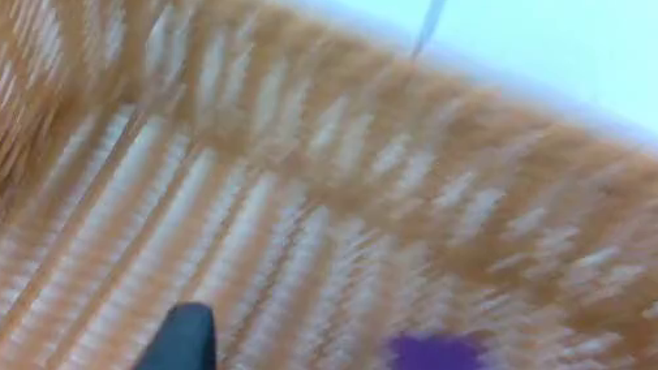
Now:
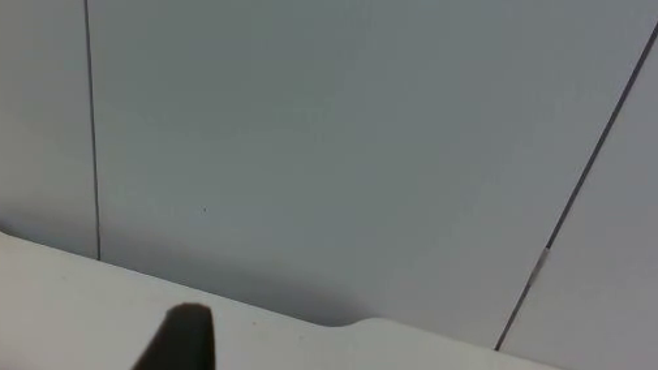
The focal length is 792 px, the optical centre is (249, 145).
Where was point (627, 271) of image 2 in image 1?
out of view
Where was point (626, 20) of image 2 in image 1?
out of view
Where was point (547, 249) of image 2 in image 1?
out of view
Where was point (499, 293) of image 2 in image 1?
out of view
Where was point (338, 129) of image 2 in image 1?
out of view
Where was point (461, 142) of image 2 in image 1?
out of view
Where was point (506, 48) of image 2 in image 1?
out of view
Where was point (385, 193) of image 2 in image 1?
out of view
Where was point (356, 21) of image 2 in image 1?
out of view
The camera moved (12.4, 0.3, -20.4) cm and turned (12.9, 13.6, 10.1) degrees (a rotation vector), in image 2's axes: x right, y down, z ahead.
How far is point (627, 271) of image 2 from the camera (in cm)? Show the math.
Match in image 1: out of view, so can't triangulate
Estimated depth ≈ 65.0 cm
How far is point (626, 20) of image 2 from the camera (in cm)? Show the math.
Match in image 1: out of view, so can't triangulate
Estimated depth ≈ 51.9 cm
